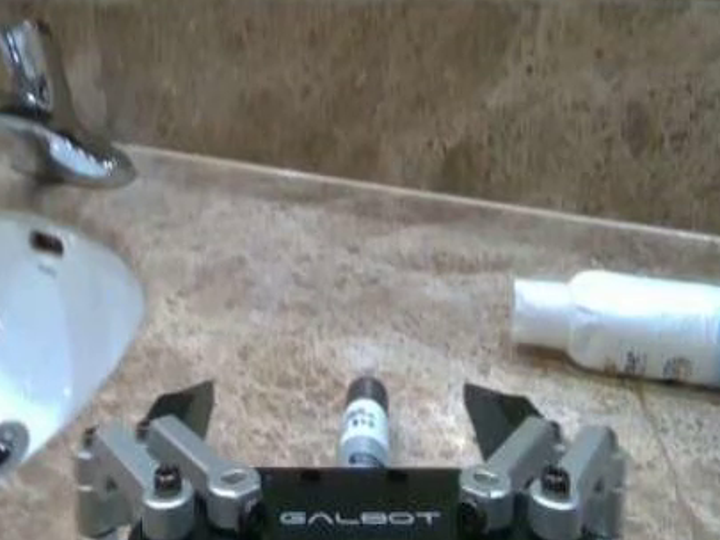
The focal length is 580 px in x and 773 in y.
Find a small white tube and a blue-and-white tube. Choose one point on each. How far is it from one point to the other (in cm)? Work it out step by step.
Small white tube: at (363, 421), depth ≈ 25.5 cm
Blue-and-white tube: at (672, 331), depth ≈ 28.0 cm
Offset across the image ≈ 15.5 cm
Depth offset = 28.0 - 25.5 = 2.5 cm
Total distance = √(offset across the image² + depth offset²) = √(15.5² + 2.5²) = 15.7 cm
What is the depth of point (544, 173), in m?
0.440
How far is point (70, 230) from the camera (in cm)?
52.3
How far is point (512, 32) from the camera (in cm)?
42.8
